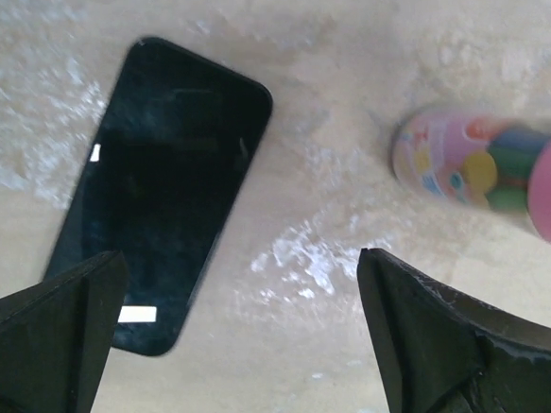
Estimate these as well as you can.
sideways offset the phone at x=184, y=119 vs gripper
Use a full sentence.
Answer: The lateral offset of the phone from the gripper fingertips is 3.0 cm left.
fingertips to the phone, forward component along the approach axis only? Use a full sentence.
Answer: In the gripper's forward direction, the gap from the tips to the phone measures 7.2 cm.
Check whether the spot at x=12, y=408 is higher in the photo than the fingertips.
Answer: No.
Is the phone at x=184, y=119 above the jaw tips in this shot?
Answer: Yes.
